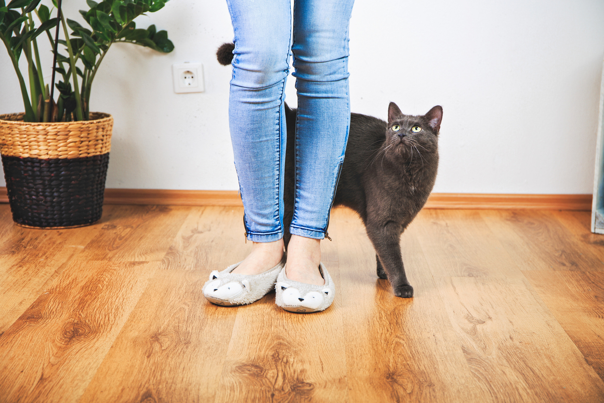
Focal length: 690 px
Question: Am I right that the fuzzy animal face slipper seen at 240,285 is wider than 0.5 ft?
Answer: No

